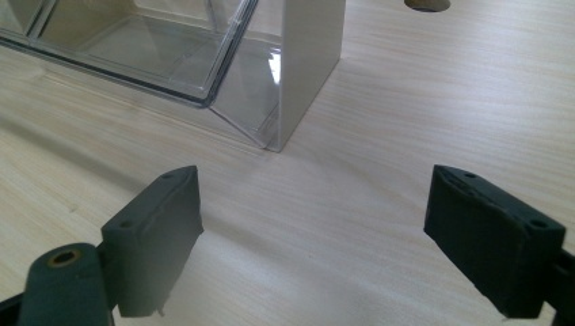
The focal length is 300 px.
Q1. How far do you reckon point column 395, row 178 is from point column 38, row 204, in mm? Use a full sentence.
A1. The direct distance between point column 395, row 178 and point column 38, row 204 works out to 234 mm.

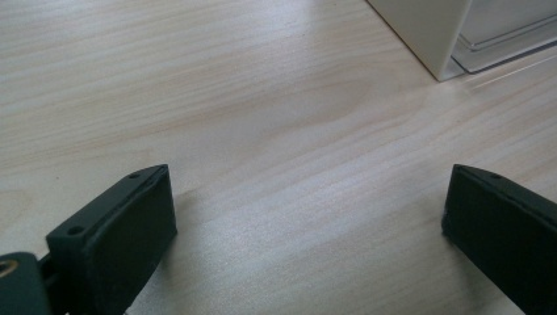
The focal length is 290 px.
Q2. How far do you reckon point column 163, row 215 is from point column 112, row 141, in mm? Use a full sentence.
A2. The direct distance between point column 163, row 215 and point column 112, row 141 works out to 84 mm.

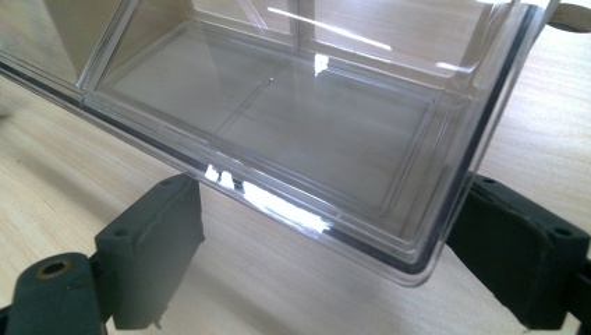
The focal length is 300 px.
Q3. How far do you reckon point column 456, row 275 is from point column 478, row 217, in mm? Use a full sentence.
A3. The direct distance between point column 456, row 275 and point column 478, row 217 works out to 80 mm.

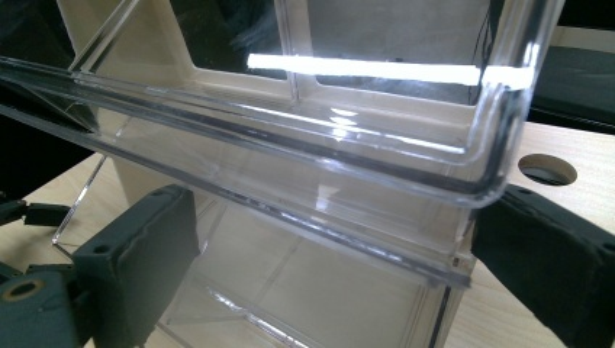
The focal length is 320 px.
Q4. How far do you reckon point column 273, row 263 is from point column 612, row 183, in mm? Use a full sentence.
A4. The direct distance between point column 273, row 263 and point column 612, row 183 works out to 327 mm.

